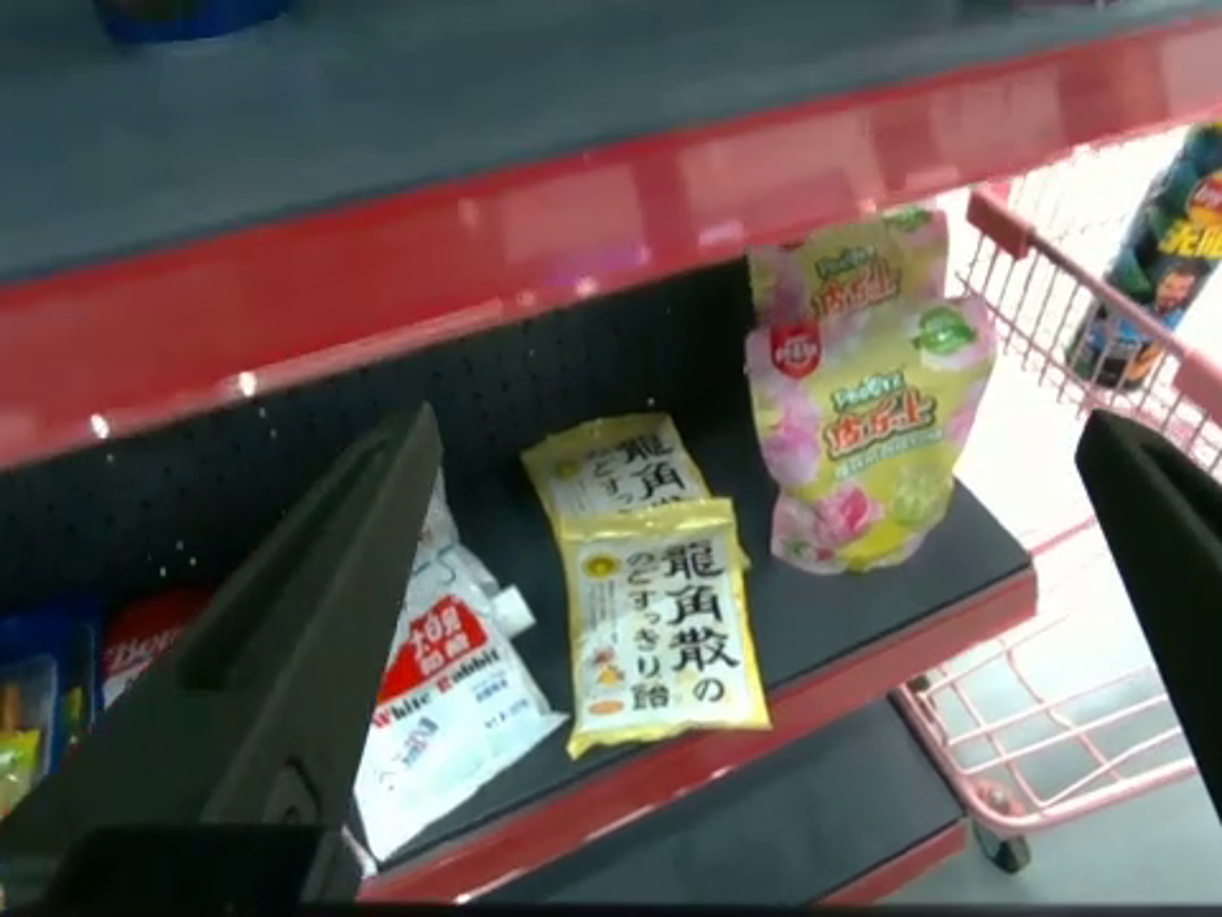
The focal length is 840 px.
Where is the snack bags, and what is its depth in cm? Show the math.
Position in the image: (663, 625)
Edges: (570, 637), (744, 611)
Size in pixels = sqrt((744 - 570)^2 + (637 - 611)^2) = 176 px
Actual size: about 12.2 cm
Distance = focal length * actual size / size in pixels = 840 * 12.2 / 176 = 58.2 cm
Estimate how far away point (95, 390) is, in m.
0.209
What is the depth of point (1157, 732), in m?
1.132
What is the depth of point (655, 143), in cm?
24.5
